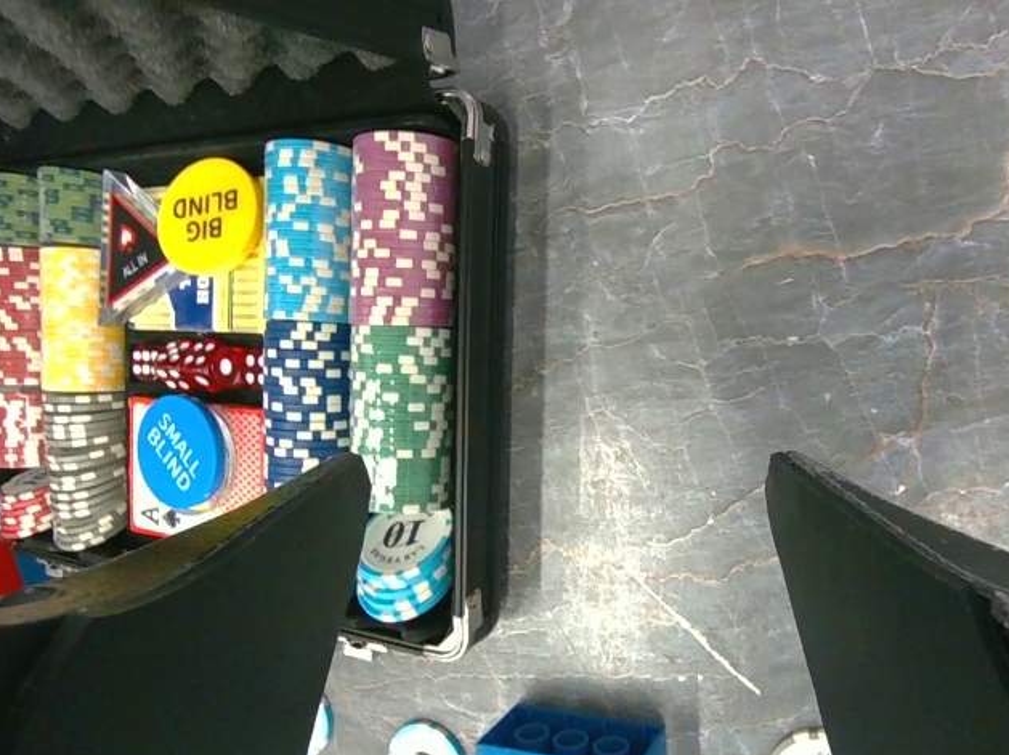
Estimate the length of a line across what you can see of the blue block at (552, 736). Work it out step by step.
Physical size ≈ 6.7 cm
Edges: (483, 736), (664, 736)
Apparent size = 664 − 483 = 181 px
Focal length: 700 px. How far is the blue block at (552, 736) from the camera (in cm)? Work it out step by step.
Depth = focal length × physical size / apparent size = 700 × 6.7 / 181 = 25.9 cm
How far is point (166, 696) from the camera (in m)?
0.076
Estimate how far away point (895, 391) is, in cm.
22.0
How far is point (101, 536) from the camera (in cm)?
33.0
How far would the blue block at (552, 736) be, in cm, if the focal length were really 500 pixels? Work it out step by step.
Depth = focal length × physical size / apparent size = 500 × 6.7 / 181 = 18.5 cm
